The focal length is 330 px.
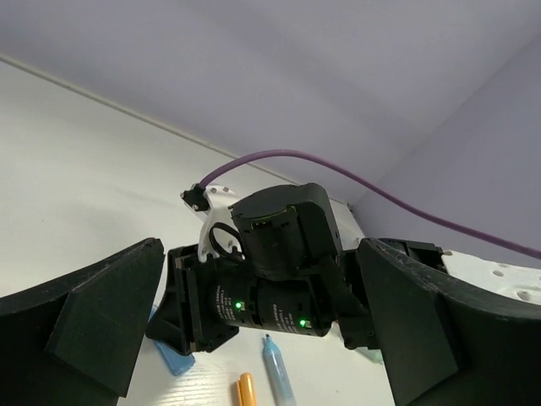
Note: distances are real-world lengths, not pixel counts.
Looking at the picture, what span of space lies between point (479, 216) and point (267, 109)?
1.836 ft

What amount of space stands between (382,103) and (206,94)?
1.417ft

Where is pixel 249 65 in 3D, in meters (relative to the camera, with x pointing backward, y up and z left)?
(-0.667, 0.288, 0.046)

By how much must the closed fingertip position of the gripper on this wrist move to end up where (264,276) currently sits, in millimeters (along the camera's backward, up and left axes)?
(-97, -34, 1)

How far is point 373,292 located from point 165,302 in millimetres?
251

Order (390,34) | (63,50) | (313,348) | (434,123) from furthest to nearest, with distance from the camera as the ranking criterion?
(434,123) → (390,34) → (63,50) → (313,348)

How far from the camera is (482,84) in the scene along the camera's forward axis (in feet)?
2.80

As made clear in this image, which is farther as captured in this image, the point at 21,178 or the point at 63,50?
the point at 63,50

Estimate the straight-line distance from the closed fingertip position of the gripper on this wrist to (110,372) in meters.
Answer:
0.07

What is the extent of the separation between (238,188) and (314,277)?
1.578 feet

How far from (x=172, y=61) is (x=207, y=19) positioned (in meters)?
0.10

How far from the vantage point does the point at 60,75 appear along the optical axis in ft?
1.93

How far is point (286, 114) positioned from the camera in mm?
774

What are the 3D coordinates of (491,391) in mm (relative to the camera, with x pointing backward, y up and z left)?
(-65, -36, -43)

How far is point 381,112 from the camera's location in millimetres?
842

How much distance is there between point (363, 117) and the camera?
83.6 cm

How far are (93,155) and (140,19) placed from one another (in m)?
0.26

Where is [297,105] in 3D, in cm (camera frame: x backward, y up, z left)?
(-76.2, 23.6, -5.6)

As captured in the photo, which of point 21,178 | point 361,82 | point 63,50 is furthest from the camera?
point 361,82

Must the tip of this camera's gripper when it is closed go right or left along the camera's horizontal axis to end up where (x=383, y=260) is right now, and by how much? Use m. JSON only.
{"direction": "right", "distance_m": 0.046}

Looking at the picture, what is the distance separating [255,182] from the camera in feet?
2.53

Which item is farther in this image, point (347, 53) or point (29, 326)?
point (347, 53)

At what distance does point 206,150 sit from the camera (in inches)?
28.55

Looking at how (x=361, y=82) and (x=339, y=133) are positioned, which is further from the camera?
(x=339, y=133)

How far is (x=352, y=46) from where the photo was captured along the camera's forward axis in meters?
0.70

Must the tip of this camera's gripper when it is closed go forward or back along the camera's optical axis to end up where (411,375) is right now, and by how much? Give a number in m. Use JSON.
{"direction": "back", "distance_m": 0.053}

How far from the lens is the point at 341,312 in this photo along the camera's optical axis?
9.35 inches
